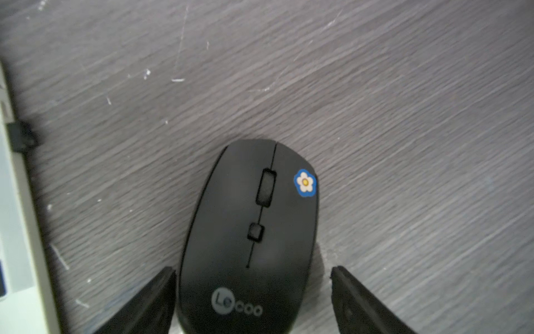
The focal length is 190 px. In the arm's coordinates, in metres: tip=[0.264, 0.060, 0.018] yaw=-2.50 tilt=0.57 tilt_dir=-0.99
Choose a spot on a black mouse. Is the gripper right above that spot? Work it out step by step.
Black mouse: pixel (248, 231)
Spot straight below the gripper: (258, 275)
Gap right in the image ≈ -0.005 m
Gap up in the image ≈ 0.024 m
Image right, in the arm's axes = (cos(yaw), sin(yaw)) = (cos(-2.50), sin(-2.50)) = (-0.801, -0.598)
Image up, in the arm's axes = (-sin(yaw), cos(yaw)) = (0.598, -0.801)
Move = gap right · image right + gap up · image up = -0.005 · (-0.801, -0.598) + 0.024 · (0.598, -0.801) = (0.018, -0.016) m
New position = tip + move = (0.264, 0.060) + (0.018, -0.016) = (0.282, 0.044) m
Length of the move = √(0.018² + (-0.016)²) = 0.024 m
Lined up (within 0.02 m)? 0.024 ≥ 0.02, so no
